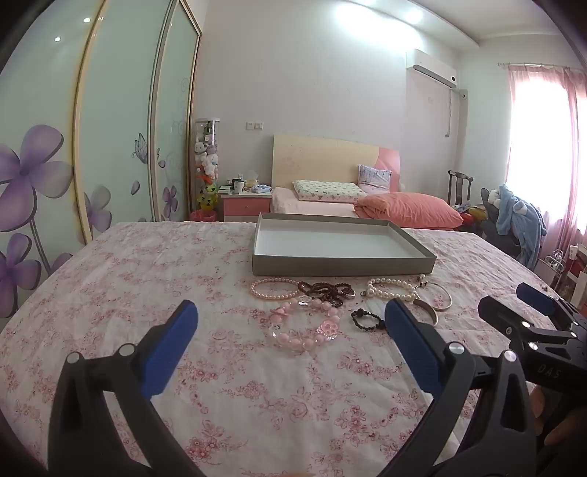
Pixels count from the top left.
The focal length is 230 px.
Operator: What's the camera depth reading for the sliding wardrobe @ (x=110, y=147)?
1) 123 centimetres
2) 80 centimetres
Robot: 2
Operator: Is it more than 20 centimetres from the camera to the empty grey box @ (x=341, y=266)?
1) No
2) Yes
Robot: 2
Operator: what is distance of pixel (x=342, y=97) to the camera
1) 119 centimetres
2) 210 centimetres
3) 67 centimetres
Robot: 2
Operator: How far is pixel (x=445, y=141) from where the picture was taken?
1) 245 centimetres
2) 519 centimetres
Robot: 1
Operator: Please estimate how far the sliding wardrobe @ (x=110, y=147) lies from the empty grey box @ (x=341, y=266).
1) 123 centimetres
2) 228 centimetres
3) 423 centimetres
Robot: 1
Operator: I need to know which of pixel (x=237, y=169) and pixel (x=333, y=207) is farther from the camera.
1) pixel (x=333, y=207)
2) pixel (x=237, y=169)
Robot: 2
